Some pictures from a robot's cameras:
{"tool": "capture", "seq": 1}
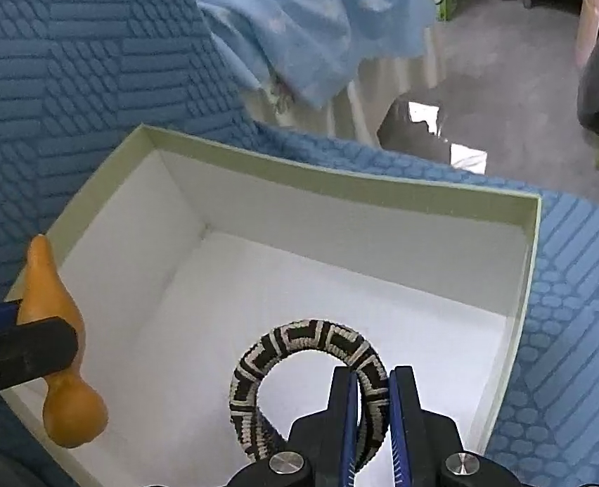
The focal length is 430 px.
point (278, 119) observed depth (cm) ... 46
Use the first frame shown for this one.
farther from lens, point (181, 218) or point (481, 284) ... point (181, 218)
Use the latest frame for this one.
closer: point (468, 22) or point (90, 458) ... point (90, 458)
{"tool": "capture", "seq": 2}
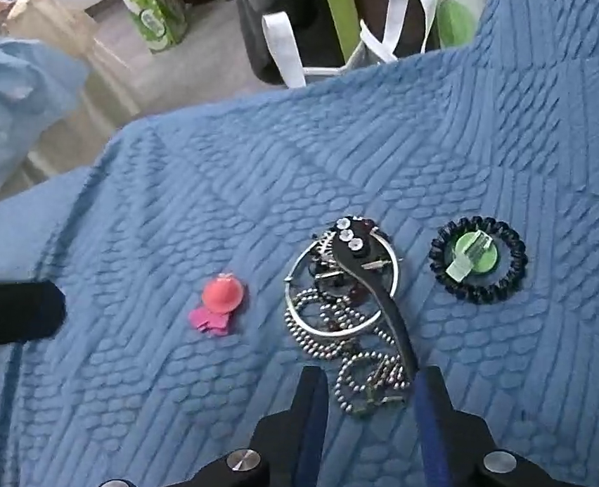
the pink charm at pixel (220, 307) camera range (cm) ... 25
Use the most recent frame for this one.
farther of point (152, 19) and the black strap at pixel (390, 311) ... point (152, 19)
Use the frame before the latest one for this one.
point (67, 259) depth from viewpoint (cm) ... 24
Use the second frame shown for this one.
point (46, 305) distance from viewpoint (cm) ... 12
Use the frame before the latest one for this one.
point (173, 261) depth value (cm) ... 32
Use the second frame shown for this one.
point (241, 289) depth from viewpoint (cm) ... 25
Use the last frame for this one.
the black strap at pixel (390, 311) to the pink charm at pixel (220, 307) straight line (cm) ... 10
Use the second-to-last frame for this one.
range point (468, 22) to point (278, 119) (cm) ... 107
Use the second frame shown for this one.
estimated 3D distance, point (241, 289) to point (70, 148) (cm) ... 77
